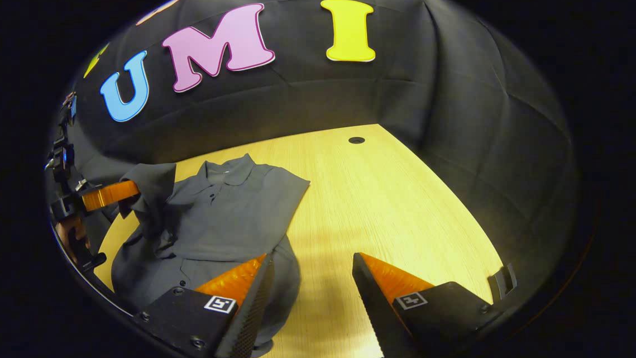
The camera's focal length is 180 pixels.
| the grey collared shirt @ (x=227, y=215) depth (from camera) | 33.6 cm |
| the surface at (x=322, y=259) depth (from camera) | 23.3 cm |
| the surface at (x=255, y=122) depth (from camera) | 58.4 cm |
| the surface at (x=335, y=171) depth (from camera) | 41.7 cm |
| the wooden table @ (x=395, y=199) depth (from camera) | 30.8 cm |
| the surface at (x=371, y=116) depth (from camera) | 63.4 cm |
